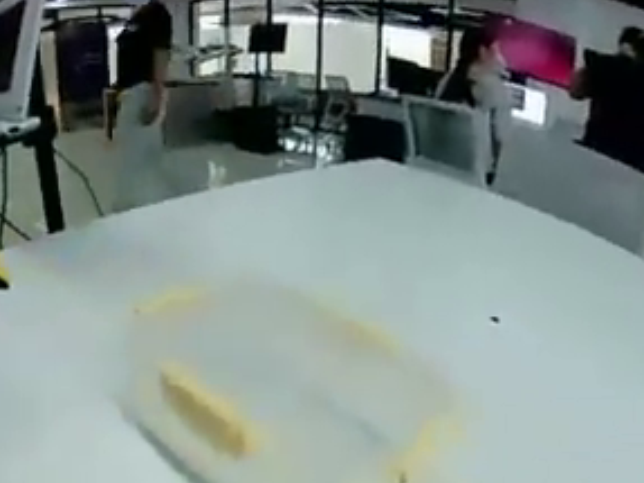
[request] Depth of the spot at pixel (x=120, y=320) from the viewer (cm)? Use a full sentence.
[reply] By my estimate, the spot at pixel (x=120, y=320) is 37.1 cm from the camera.
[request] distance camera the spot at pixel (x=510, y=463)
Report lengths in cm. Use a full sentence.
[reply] The distance between the lens and the spot at pixel (x=510, y=463) is 27.0 cm.
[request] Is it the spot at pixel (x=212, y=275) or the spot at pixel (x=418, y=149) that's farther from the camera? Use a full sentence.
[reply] Depth comparison of the spot at pixel (x=212, y=275) and the spot at pixel (x=418, y=149): the farther is the spot at pixel (x=418, y=149).
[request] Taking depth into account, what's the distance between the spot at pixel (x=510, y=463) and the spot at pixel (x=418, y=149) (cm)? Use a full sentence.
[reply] The 3D distance between the spot at pixel (x=510, y=463) and the spot at pixel (x=418, y=149) comes to 176.7 cm.
